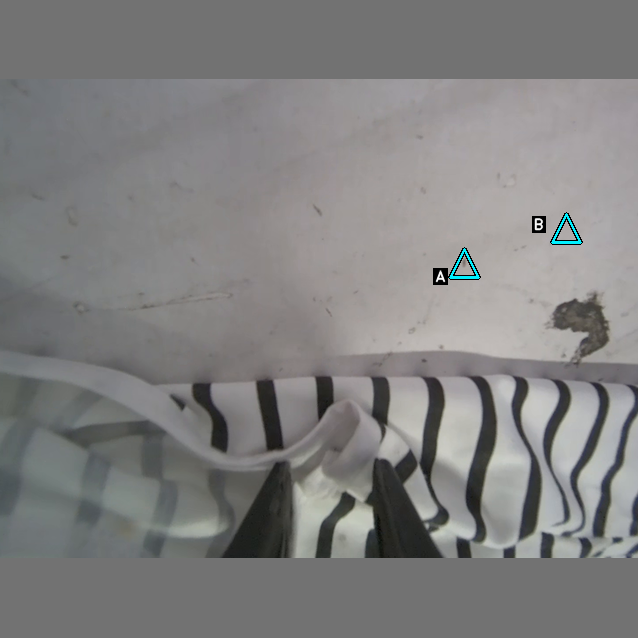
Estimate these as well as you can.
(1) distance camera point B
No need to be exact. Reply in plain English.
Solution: Approximately 10 cm.
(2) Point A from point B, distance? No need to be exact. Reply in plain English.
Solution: Around 4 cm.
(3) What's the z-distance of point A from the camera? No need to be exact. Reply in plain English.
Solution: It's 9 cm away.
